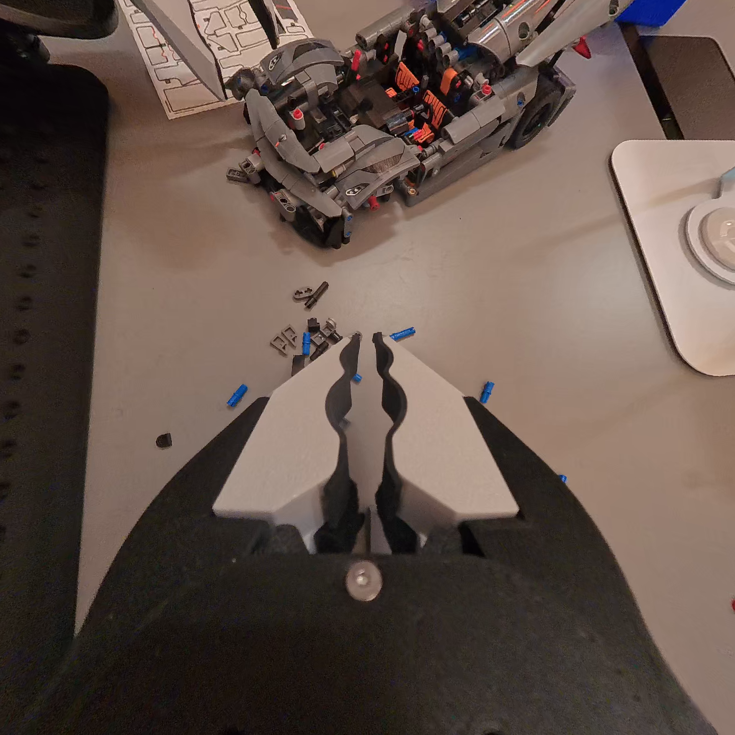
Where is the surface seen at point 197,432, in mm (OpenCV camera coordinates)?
(-109, 42, 198)

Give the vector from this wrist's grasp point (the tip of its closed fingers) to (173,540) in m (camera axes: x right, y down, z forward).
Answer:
(-0.037, 0.047, -0.094)

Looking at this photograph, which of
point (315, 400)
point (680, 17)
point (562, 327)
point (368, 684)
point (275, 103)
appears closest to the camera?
point (368, 684)

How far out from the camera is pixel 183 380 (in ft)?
0.670

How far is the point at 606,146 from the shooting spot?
29.0cm

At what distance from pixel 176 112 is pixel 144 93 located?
0.032 metres

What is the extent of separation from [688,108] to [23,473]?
2.036ft

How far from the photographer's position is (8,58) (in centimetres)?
22.1

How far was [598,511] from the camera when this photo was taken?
20.9 centimetres

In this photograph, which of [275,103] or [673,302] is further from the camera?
[673,302]

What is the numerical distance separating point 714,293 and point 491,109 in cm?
23.8

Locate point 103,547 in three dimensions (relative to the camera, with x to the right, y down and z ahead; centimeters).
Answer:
(-15.2, 10.4, 17.8)

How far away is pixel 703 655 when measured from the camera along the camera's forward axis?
19.4 cm

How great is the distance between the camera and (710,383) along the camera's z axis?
24.1 centimetres

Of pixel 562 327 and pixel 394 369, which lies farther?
pixel 562 327

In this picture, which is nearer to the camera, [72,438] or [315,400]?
[315,400]

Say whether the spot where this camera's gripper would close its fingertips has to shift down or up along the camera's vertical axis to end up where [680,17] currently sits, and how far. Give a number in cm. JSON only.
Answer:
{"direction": "up", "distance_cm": 37.9}

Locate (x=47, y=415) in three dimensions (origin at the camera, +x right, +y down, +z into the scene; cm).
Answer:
(-18.3, 2.7, 17.7)

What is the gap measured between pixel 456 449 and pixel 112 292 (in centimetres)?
25.2

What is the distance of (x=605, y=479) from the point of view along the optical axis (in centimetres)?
21.5

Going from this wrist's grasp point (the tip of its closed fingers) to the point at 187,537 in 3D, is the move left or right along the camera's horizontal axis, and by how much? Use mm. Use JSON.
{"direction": "left", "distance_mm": 35}

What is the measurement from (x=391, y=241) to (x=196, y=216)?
0.491 ft

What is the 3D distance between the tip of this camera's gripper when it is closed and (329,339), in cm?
7.4

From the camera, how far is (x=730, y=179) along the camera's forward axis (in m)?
0.280

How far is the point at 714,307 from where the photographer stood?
0.254 metres

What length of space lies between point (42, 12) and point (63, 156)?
0.080 metres

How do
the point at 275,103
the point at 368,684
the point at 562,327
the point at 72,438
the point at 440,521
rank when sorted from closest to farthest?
the point at 368,684, the point at 440,521, the point at 72,438, the point at 275,103, the point at 562,327
